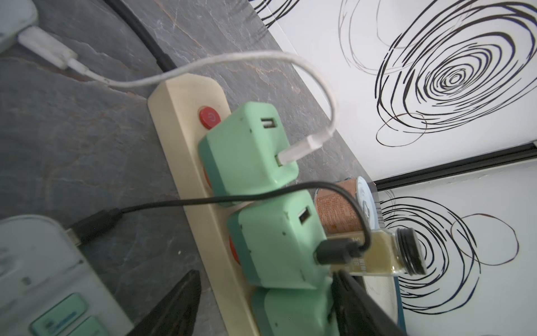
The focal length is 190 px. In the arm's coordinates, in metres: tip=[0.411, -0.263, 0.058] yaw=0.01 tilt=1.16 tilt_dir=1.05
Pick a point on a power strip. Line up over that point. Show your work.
Power strip: at (179, 117)
Spot straight below the gripper: (266, 275)
Error right in the picture ≈ -0.049 m
Error up in the picture ≈ 0.078 m
Picture right, in the arm's axes = (cos(yaw), sin(yaw)) = (cos(0.01), sin(0.01)) = (1.000, 0.010)
Picture up, in the arm's axes = (-sin(yaw), cos(yaw)) = (-0.010, 1.000)
Move = error right * picture right + error up * picture up = -0.049 * (1.000, 0.010) + 0.078 * (-0.010, 1.000) = (-0.050, 0.078) m
New position = tip + move = (0.411, -0.263) + (-0.050, 0.078) = (0.361, -0.185) m
Distance to move = sqrt((-0.050)^2 + 0.078^2) = 0.093 m
Already lined up (within 0.02 m)? 0.093 >= 0.02, so no
